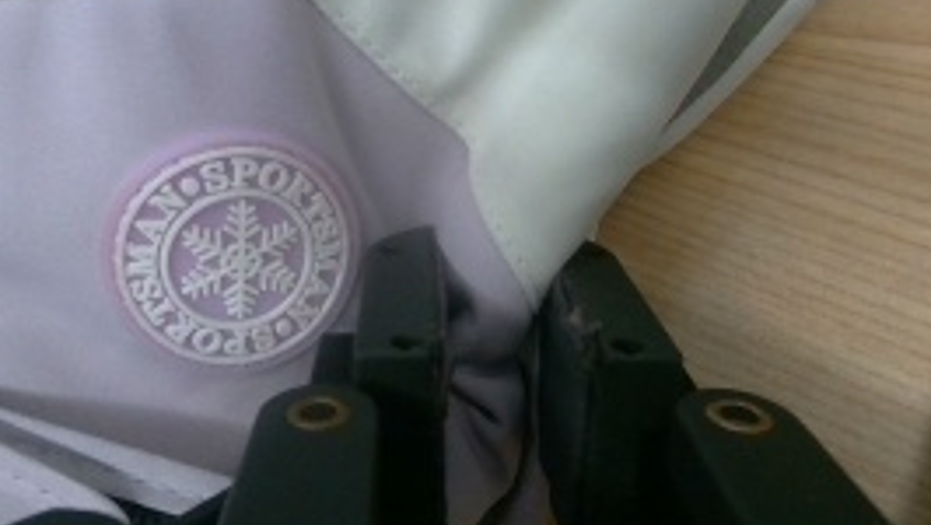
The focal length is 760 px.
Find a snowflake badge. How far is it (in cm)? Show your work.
Position in the image: (232, 260)
Edges: (113, 253), (348, 253)
Apparent size = 348 - 113 = 235 px
Real size ≈ 2.7 cm
Distance = focal length · real size / apparent size = 760 · 2.7 / 235 = 8.7 cm
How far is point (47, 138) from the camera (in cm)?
8.4
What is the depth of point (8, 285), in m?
0.088
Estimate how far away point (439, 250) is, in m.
0.094
